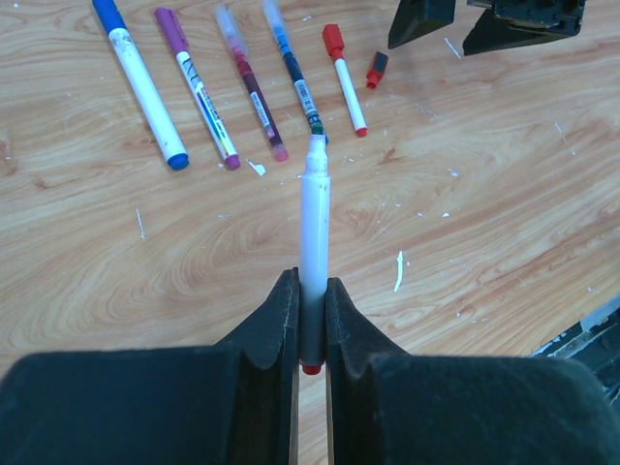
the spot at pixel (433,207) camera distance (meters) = 0.33
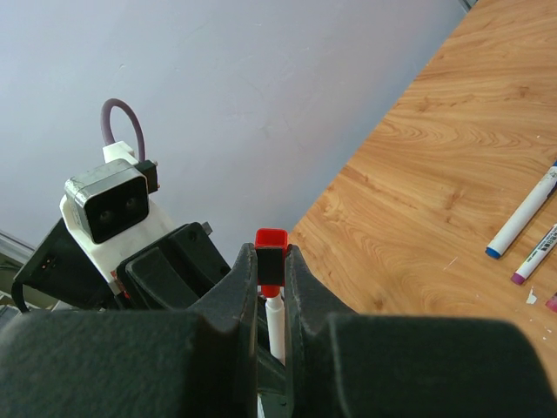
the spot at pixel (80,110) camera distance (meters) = 0.65
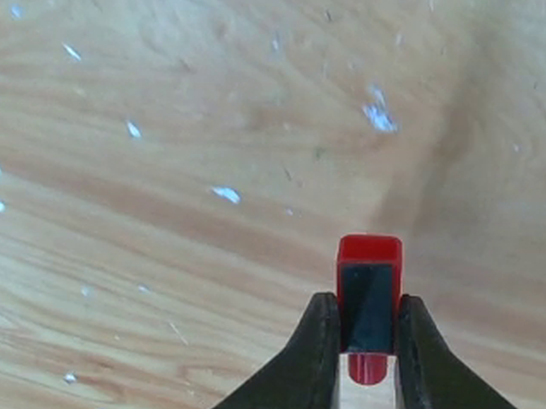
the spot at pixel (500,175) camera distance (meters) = 0.15
